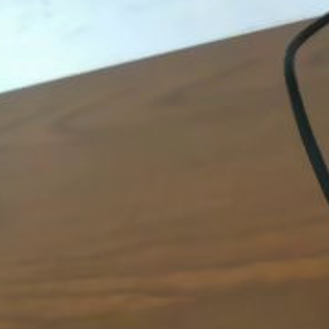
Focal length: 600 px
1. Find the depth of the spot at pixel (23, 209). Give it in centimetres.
Roughly 47.3 centimetres from the viewpoint.
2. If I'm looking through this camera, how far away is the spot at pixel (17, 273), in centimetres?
It's about 40.8 centimetres away.
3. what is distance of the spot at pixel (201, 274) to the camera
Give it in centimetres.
Its depth is about 34.4 centimetres.
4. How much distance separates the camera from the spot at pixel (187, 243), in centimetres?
37.3 centimetres or so.
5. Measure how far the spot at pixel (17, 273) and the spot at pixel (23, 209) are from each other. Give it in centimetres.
Around 7.6 centimetres.
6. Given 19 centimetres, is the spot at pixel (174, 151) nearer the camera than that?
no
